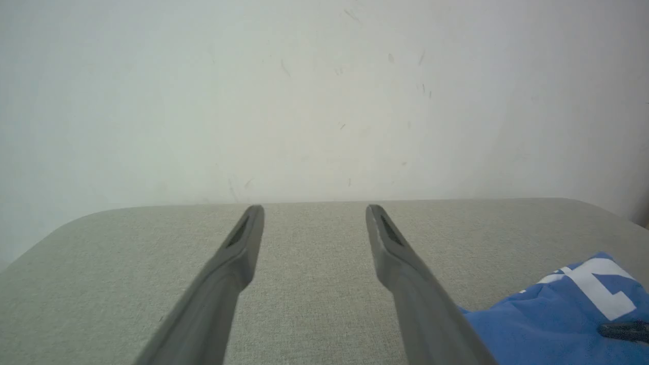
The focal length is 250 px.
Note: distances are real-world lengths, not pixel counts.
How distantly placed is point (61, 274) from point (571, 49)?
96.2 cm

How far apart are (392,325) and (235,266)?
0.209 metres

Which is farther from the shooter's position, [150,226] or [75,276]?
[150,226]

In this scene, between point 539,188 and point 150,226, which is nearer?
point 150,226

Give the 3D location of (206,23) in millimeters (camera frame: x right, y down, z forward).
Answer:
(-199, -268, 414)

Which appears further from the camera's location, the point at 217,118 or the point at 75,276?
the point at 217,118

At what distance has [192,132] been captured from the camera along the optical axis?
501 millimetres

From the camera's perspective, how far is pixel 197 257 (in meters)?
0.311

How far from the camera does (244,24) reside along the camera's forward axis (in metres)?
0.421

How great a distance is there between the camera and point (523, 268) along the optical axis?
11.94 inches

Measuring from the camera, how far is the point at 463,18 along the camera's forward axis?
460mm

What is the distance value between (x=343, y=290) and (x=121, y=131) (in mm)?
514

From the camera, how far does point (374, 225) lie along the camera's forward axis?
0.298 ft

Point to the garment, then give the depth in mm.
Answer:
[551, 316], 214 mm

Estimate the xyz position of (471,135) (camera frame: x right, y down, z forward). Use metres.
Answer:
(0.341, -0.109, 0.585)

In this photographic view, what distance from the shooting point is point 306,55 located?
1.498ft

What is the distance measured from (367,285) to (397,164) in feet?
1.234

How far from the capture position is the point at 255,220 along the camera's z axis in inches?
3.61
